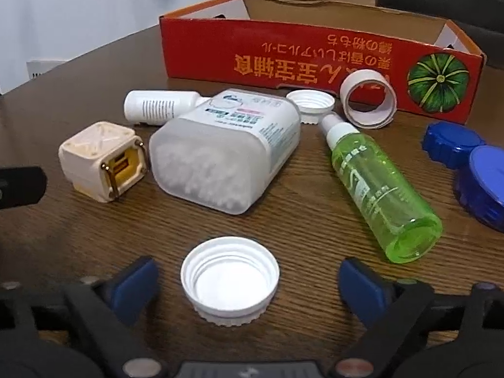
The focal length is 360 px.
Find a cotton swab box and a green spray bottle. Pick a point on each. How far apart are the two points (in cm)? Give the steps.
Cotton swab box: at (225, 149), depth: about 19.3 cm
Green spray bottle: at (383, 188), depth: about 17.6 cm
Gap across the image: about 8.4 cm
Depth gap = 19.3 - 17.6 = 1.7 cm
Distance = sqrt(gap across the image^2 + depth gap^2) = sqrt(8.4^2 + 1.7^2) = 8.6 cm
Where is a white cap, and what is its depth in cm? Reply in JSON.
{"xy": [230, 281], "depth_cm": 15.1}
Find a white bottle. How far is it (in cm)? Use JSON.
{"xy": [162, 107], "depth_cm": 27.8}
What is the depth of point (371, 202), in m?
0.178
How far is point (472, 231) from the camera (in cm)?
18.9
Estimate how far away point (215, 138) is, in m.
0.195
